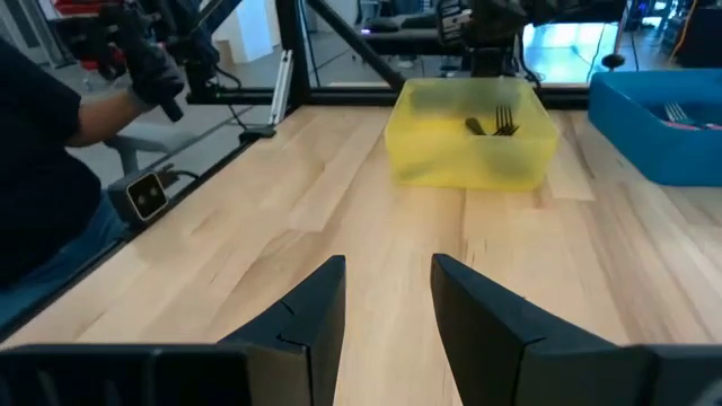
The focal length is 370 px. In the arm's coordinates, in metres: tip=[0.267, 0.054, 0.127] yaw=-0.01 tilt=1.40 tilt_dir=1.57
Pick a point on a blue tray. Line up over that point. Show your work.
Blue tray: pixel (675, 153)
Where the gripper would land: below the image
Gap right in the image ~ 0.309 m
Gap up in the image ~ 0.264 m
Image right, in the arm's axes = (cos(yaw), sin(yaw)) = (cos(-0.01), sin(-0.01)) = (1.000, -0.010)
Image up, in the arm's axes = (-sin(yaw), cos(yaw)) = (0.010, 1.000)
Move = gap right * image right + gap up * image up = 0.309 * (1.000, -0.010) + 0.264 * (0.010, 1.000) = (0.312, 0.261) m
Target = tip + move = (0.267, 0.054) + (0.312, 0.261) = (0.579, 0.315) m
Distance to move = sqrt(0.312**2 + 0.261**2) = 0.407 m
Lined up to begin with (within 0.02 m)? 0.407 >= 0.02, so no
